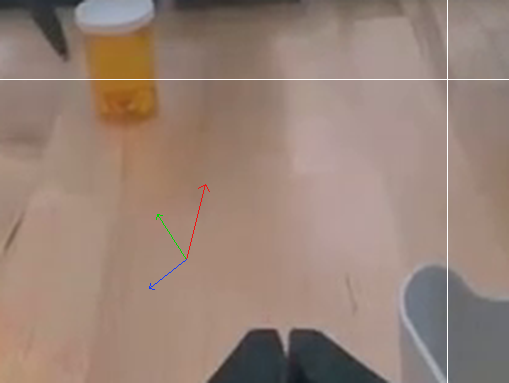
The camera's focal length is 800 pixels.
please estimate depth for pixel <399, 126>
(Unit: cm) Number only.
46.4

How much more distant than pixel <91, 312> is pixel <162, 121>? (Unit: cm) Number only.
13.3

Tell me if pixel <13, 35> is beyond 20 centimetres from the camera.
yes

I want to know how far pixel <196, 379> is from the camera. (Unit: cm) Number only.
31.5

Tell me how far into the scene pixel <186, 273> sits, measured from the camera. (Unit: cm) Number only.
36.7

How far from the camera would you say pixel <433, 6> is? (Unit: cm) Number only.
59.6

